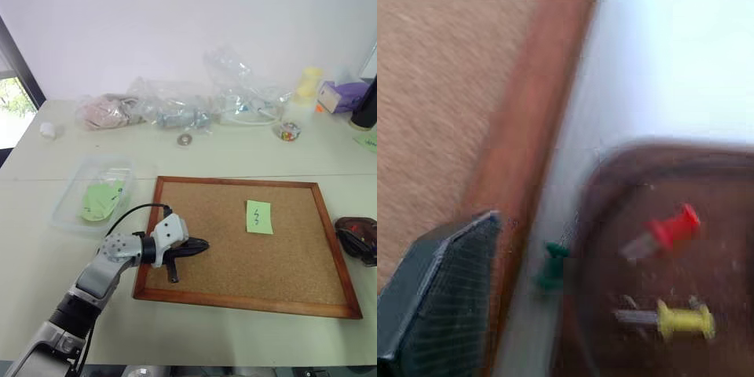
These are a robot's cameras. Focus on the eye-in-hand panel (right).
the pushpins located at (674, 228) camera depth: 12.1 centimeters
closer one (the green pin located at (551, 265), the spot at pixel (464, 79)): the green pin located at (551, 265)
direct distance the spot at pixel (671, 193)–the green pin located at (551, 265): 3.9 centimeters
direct distance the spot at pixel (718, 332)–the pushpins located at (674, 228): 2.9 centimeters
depth of the spot at pixel (682, 372): 10.3 centimeters
deeper object, the spot at pixel (553, 228) vs the spot at pixel (718, 332): the spot at pixel (553, 228)
